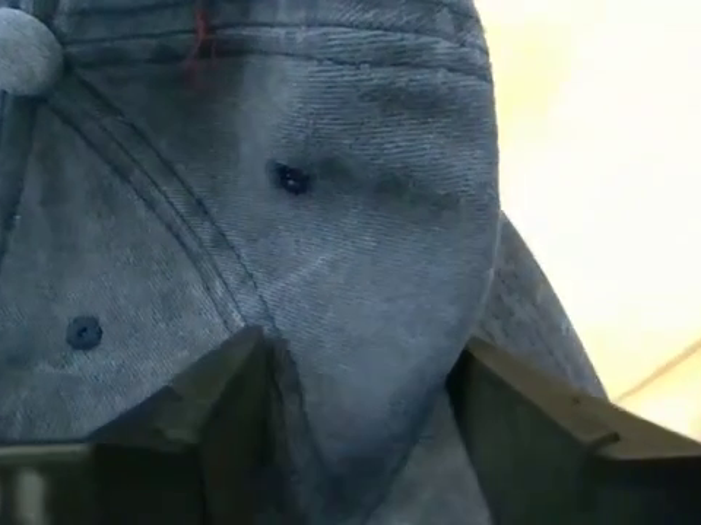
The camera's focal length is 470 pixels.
| the surface at (457, 499) depth (from camera) | 0.106m |
| the surface at (156, 242) observed depth | 0.101m |
| foreground pick, the surface at (684, 248) vs the surface at (295, 96) | the surface at (295, 96) |
